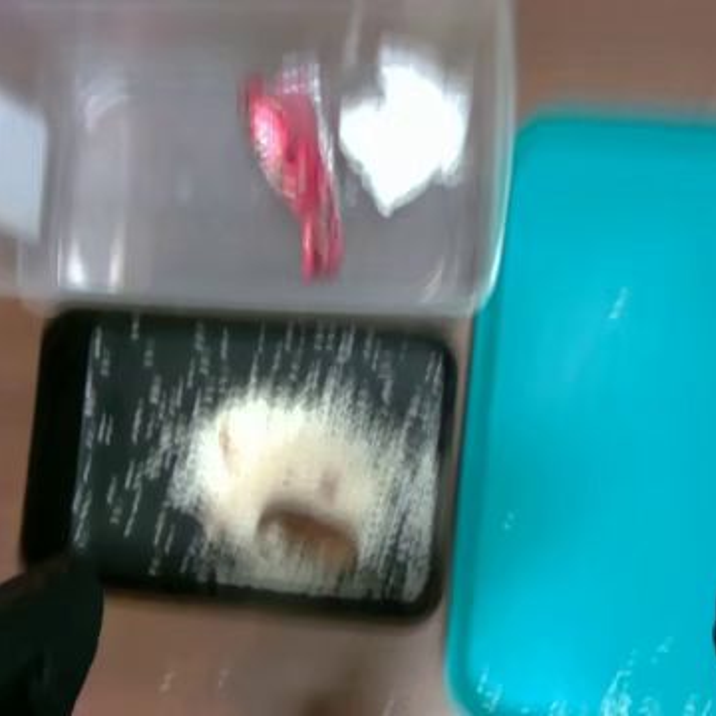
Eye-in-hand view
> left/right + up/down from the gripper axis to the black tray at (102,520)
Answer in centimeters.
Go 21.1 cm to the left and 22.1 cm down.
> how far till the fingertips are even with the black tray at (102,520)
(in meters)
0.276 m forward.
